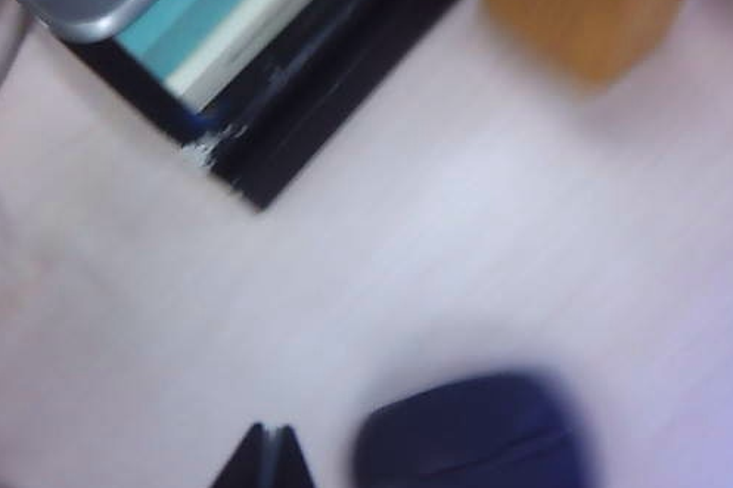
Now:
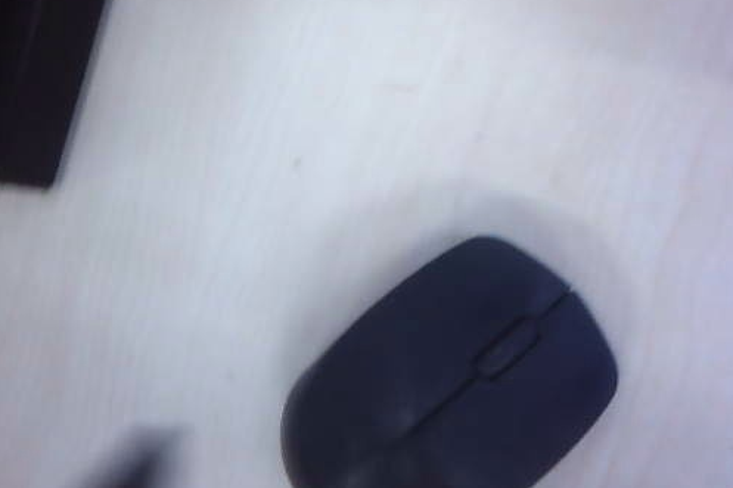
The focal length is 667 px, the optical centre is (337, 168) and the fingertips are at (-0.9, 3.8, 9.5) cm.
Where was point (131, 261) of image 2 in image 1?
[289, 284]
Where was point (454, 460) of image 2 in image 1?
out of view
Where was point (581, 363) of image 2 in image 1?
[566, 479]
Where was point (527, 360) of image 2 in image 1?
[530, 462]
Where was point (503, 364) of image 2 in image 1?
[512, 459]
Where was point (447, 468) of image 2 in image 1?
out of view
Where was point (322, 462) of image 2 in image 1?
[373, 472]
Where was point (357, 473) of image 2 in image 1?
out of view
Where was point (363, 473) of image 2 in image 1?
out of view
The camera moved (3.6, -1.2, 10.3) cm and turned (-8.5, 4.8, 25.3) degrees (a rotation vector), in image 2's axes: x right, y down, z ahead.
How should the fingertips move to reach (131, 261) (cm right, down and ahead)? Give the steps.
Same point in image 1: (289, 284)
Lens distortion: small
Without the rotation = (289, 284) rotated by (8.5, -4.8, -25.3) degrees = (268, 209)
Disparity in x = 268 - 131 = 137 px
Pixels from centre = 268 - 337 = -69 px
Depth = (focal length * move right - pixels from centre * move ahead) / disparity = (667 * 3.6 - (-69) * 10.3) / 137 = (2401.2 - (-710.7)) / 137 = 3111.9 / 137 = 22.7 cm
Right of the camera = (x - centre x) * depth / focal length = (131 - 337) * 22.7 / 667 = -7.0 cm
Down from the camera = (y - centre y) * depth / focal length = (261 - 168) * 22.7 / 667 = 3.2 cm
Offset = (right, down, depth) - fingertips = (-7.0, 3.2, 22.7) - (-0.9, 3.8, 9.5) = (-6.1, -0.6, 13.2) cm
Between the fingers? no
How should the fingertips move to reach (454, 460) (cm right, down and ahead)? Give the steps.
Same point in image 1: out of view, so can't triangulate
Estimated depth: about 16.7 cm
Right of the camera = (x - centre x) * depth / focal length = (454 - 337) * 16.7 / 667 = 2.9 cm
Down from the camera = (y - centre y) * depth / focal length = (460 - 168) * 16.7 / 667 = 7.3 cm
Offset = (right, down, depth) - fingertips = (2.9, 7.3, 16.7) - (-0.9, 3.8, 9.5) = (3.8, 3.5, 7.2) cm
Between the fingers? no
